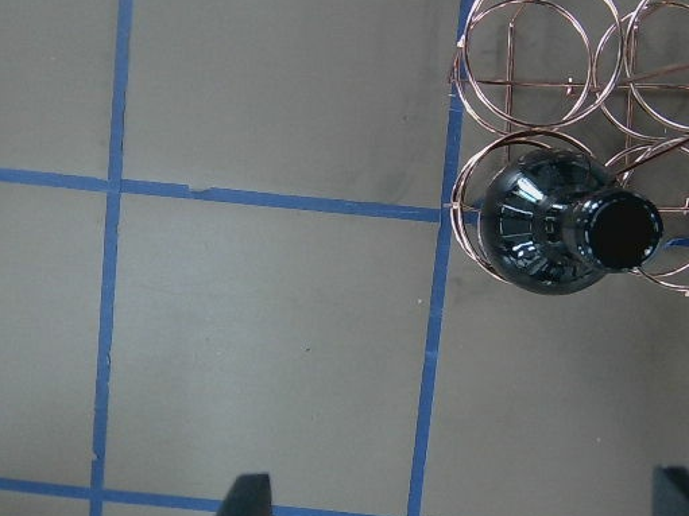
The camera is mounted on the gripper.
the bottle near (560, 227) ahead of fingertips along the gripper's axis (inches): 3.7
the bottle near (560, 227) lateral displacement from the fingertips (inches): 1.8 to the right
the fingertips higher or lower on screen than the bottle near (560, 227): lower
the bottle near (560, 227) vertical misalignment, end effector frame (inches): 2.4 up
